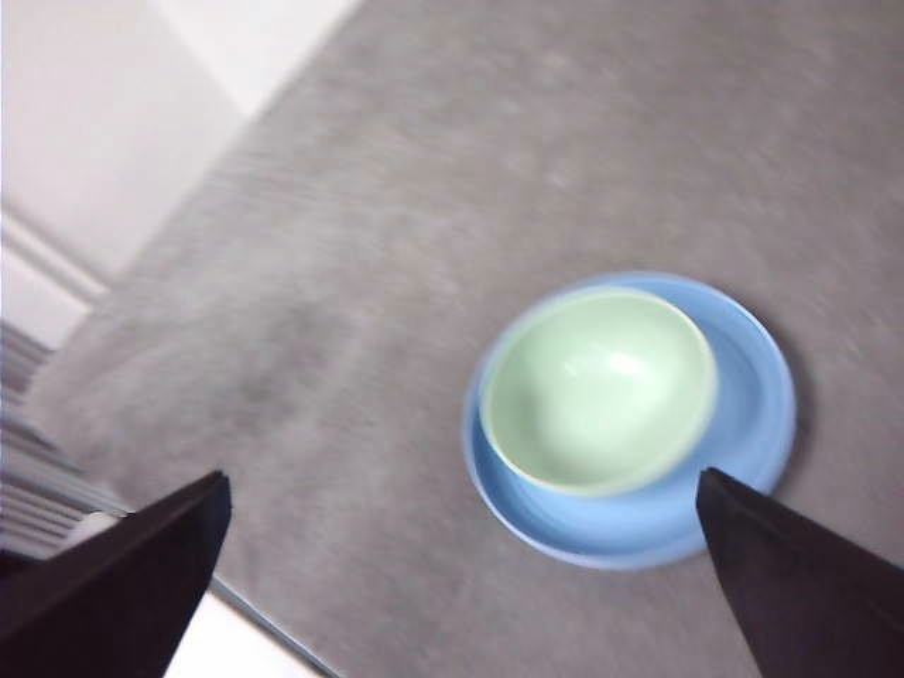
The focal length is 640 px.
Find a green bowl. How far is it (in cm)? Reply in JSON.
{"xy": [598, 387], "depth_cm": 42.9}
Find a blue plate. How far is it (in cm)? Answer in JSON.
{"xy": [641, 528], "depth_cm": 36.9}
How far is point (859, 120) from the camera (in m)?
0.461
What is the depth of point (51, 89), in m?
1.140
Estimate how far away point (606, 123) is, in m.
0.570
